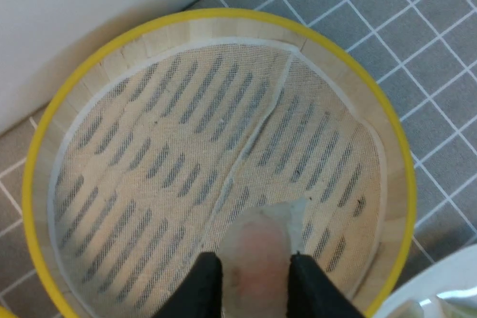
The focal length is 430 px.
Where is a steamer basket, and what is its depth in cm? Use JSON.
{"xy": [219, 116], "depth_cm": 33.4}
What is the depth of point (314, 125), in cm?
33.4
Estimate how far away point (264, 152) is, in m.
0.33
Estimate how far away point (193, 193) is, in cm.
32.4
